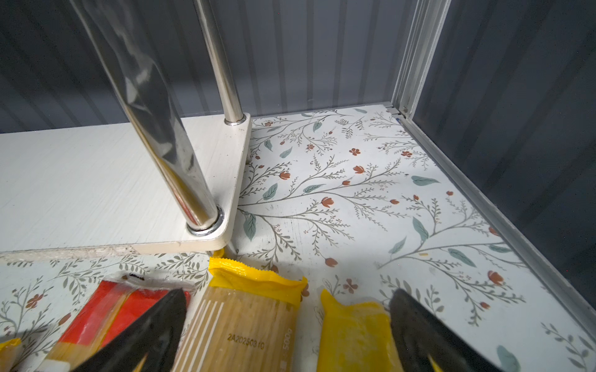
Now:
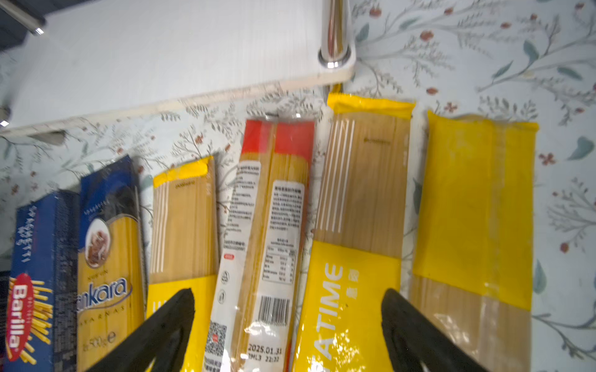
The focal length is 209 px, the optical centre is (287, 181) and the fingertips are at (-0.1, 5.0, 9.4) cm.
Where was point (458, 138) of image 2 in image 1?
[355, 333]
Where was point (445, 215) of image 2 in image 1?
out of view
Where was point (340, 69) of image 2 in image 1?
[204, 240]
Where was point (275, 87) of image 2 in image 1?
[128, 250]
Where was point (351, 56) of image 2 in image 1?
[223, 224]
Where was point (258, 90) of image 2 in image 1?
[106, 251]
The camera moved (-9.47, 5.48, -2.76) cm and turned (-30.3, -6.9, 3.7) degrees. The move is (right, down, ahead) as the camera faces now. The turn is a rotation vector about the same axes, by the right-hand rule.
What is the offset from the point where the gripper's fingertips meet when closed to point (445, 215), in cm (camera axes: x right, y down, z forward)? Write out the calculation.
In image 1: out of view, so can't triangulate
Estimated depth ~ 18.0 cm
Right of the camera ~ 13.7 cm
Down from the camera ~ 2.7 cm
Offset = (right, down, depth) - fingertips = (13.7, 2.7, 18.0) - (-0.1, 5.0, 9.4) = (13.8, -2.3, 8.6) cm
Between the fingers? no
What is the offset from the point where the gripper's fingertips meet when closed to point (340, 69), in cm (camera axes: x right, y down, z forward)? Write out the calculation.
In image 1: (204, 240)
Lens distortion: small
With the camera's turn undone = (204, 240) rotated by (30.3, 6.9, -3.7) degrees = (233, 131)
Parallax in x = 233 - 340 = -107 px
Pixels from centre = 233 - 287 = -54 px
Depth = (focal length * move right - pixels from centre * move ahead) / parallax = (209 * (-9.47) - (-54) * (-2.76)) / (-107) = (-1979.23 - 149.04) / (-107) = -2128.27 / (-107) = 19.9 cm
Right of the camera ~ 5.0 cm
Down from the camera ~ -10.0 cm
Offset = (right, down, depth) - fingertips = (5.0, -10.0, 19.9) - (-0.1, 5.0, 9.4) = (5.1, -15.0, 10.5) cm
Between the fingers? no
